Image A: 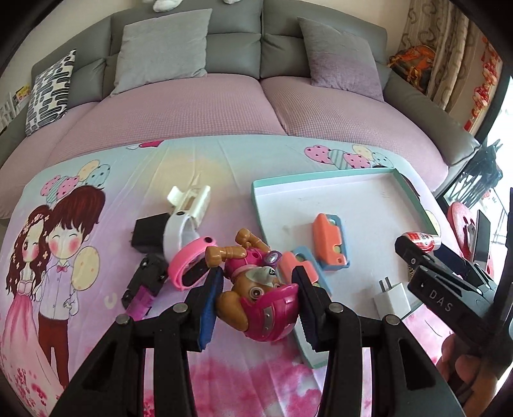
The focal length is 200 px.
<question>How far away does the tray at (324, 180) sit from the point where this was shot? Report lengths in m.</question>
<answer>0.285 metres</answer>
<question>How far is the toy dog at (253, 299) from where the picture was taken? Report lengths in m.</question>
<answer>0.095 metres</answer>
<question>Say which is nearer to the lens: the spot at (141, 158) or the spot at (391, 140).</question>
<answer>The spot at (141, 158)</answer>
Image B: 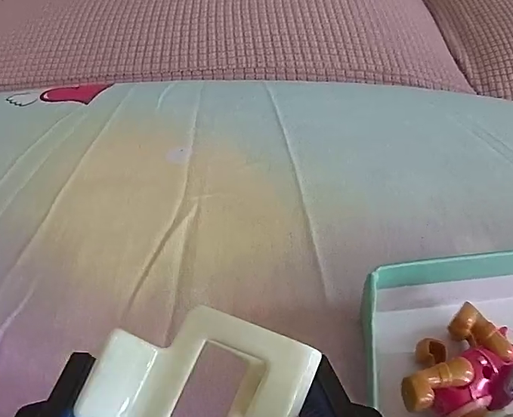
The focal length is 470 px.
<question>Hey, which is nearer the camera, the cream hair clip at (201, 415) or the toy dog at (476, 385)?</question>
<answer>The toy dog</answer>
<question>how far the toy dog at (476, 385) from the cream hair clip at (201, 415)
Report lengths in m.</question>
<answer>0.096 metres</answer>
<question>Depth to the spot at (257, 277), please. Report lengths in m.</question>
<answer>0.195 metres</answer>
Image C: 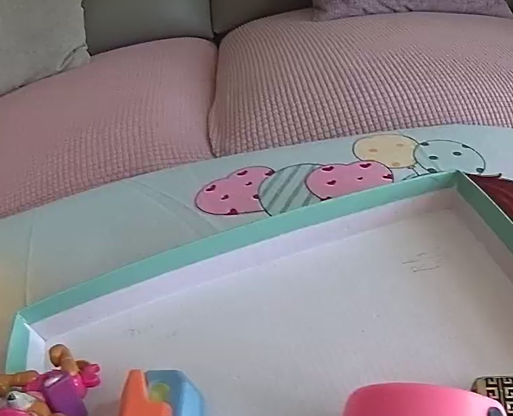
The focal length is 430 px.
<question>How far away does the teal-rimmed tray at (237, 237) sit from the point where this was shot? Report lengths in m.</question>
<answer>0.240 metres</answer>
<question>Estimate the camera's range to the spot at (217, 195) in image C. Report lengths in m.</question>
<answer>0.318 metres</answer>
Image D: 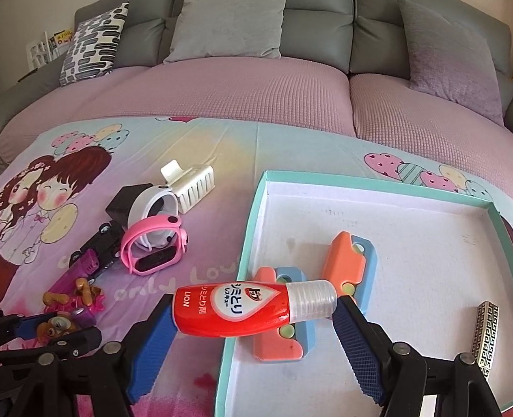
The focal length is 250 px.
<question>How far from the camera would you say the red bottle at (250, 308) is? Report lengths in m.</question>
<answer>0.098 metres</answer>
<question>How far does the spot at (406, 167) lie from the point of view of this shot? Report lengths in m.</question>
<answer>0.295 metres</answer>
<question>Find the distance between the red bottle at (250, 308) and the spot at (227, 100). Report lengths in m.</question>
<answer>0.446 metres</answer>
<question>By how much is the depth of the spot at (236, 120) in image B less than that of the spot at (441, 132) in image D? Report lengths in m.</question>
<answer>0.122 metres</answer>
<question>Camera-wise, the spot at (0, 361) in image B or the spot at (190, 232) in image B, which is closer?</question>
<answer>The spot at (0, 361) in image B</answer>
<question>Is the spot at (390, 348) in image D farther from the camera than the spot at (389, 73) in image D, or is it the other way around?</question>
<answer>The spot at (389, 73) in image D</answer>
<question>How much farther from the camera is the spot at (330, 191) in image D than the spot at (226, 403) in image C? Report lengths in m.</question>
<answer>0.058 metres</answer>
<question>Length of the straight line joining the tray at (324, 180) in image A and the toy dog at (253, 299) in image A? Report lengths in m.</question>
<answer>0.240 metres</answer>
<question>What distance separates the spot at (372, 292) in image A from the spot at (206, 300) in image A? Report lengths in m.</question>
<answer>0.220 metres</answer>
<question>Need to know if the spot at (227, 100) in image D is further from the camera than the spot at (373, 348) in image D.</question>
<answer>Yes</answer>
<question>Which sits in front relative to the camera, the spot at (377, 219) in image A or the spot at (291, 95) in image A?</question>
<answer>The spot at (377, 219) in image A</answer>
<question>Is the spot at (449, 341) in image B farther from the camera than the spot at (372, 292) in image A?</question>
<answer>No</answer>
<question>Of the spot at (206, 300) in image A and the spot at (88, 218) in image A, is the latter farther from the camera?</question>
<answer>Yes</answer>
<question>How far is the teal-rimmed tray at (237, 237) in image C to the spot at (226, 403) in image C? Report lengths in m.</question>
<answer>0.092 metres</answer>
